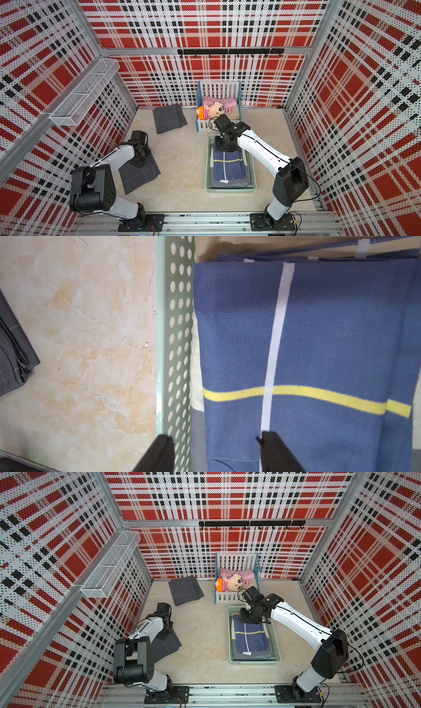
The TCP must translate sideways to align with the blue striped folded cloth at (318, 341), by 8.5 cm to the right.
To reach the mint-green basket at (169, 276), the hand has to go left.
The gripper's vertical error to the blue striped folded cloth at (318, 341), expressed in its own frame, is 0.6 cm up.
